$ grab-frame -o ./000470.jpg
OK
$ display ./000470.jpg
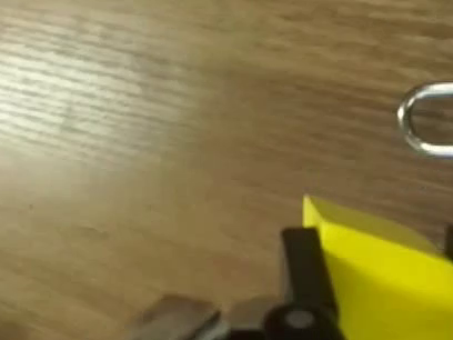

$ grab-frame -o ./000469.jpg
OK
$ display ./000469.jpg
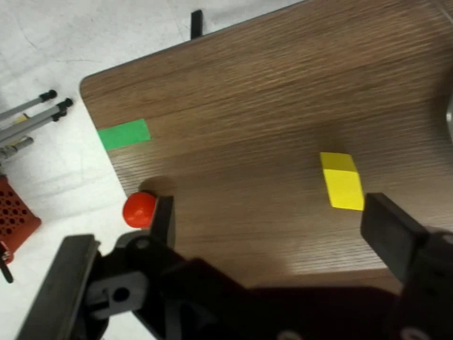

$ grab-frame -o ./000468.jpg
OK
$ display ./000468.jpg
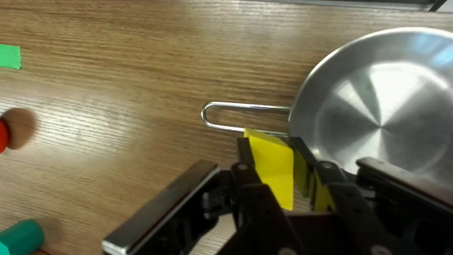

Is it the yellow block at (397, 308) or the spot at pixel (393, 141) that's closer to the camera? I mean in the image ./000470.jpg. yellow block at (397, 308)
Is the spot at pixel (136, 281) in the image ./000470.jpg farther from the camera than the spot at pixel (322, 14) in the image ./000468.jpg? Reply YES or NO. YES
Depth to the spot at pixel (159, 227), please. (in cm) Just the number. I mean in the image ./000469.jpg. 12.6
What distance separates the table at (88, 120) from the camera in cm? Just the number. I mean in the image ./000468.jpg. 26.5
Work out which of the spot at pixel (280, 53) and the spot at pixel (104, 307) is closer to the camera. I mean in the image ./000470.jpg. spot at pixel (280, 53)
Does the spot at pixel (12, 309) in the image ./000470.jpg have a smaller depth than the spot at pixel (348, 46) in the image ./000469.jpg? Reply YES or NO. NO
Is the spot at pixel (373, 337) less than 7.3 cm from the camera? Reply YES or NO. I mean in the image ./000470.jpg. NO
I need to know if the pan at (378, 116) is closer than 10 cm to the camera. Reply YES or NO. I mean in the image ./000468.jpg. NO
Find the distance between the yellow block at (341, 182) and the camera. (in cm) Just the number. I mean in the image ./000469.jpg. 30.9
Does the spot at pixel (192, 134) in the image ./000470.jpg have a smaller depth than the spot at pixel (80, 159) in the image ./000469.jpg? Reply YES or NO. YES
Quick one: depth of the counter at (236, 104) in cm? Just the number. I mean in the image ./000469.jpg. 33.6
